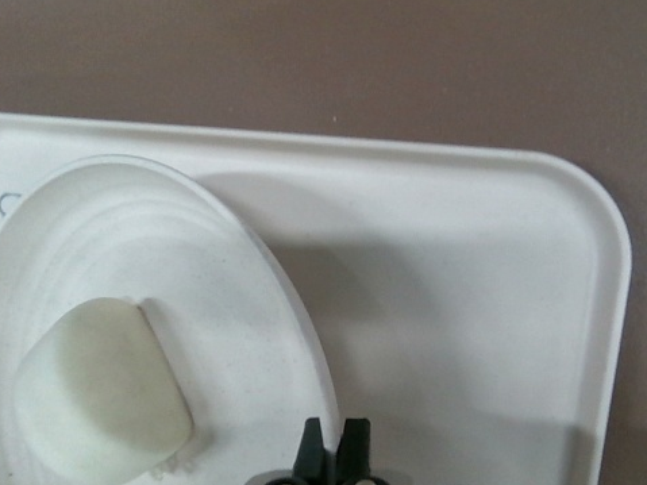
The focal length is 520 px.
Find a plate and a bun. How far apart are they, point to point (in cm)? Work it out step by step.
Plate: pixel (166, 242), depth ≈ 19.4 cm
Bun: pixel (100, 391), depth ≈ 17.6 cm
Difference across the image ≈ 5.3 cm
Depth difference = 19.4 - 17.6 = 1.8 cm
Distance = √(difference across the image² + depth difference²) = √(5.3² + 1.8²) = 5.6 cm
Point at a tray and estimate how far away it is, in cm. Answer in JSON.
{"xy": [477, 310], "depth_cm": 18.0}
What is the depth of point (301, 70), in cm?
20.7
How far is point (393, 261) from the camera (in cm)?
19.0
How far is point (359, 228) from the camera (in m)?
0.194
